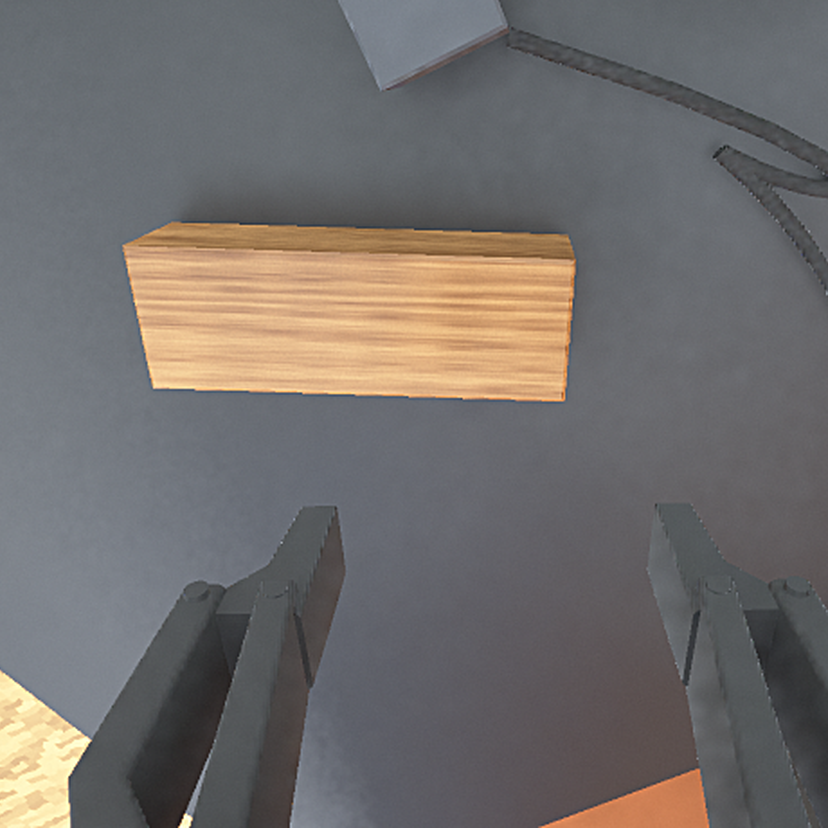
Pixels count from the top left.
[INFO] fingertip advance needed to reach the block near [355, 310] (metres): 0.071
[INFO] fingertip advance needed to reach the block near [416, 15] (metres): 0.070
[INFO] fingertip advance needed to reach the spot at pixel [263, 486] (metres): 0.107
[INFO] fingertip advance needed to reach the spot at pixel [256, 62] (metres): 0.108
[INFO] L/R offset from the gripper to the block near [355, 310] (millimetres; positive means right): -43
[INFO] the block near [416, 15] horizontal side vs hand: left
